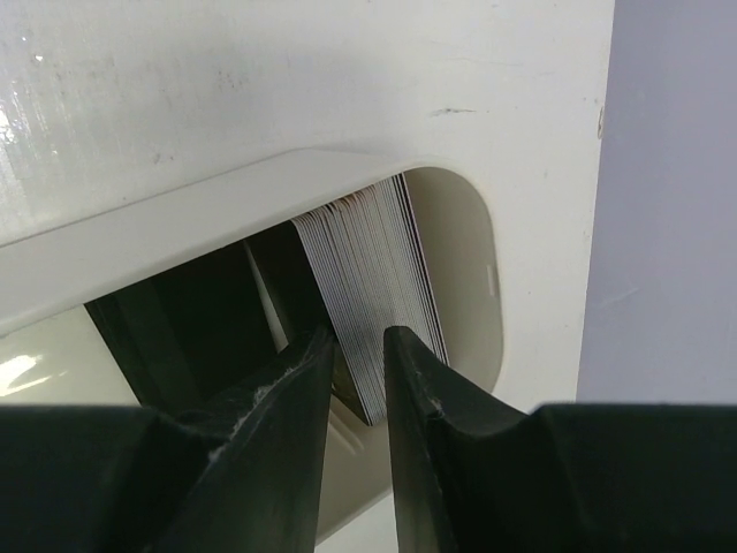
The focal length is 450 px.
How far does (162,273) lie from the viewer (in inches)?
6.39

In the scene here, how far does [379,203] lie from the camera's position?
132mm

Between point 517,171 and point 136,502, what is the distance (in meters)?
0.256

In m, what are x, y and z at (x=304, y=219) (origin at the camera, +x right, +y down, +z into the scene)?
(-0.016, -0.014, 0.122)

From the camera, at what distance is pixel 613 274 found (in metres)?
0.334

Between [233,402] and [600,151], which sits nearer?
[233,402]

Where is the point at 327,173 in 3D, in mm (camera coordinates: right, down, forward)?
(-11, -29, 133)

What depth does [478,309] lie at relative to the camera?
0.513 feet

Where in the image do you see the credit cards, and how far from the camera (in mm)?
[374,277], 139 mm

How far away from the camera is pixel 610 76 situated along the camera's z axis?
0.275m

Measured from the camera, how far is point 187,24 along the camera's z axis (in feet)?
0.488

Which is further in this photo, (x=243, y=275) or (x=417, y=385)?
(x=243, y=275)

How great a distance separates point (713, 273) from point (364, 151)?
0.242 m

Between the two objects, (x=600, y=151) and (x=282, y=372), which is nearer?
(x=282, y=372)

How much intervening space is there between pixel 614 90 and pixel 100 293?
306 millimetres

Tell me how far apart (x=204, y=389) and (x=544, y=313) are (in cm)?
22.9

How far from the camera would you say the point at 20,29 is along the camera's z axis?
0.418 ft

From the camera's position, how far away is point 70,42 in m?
0.134
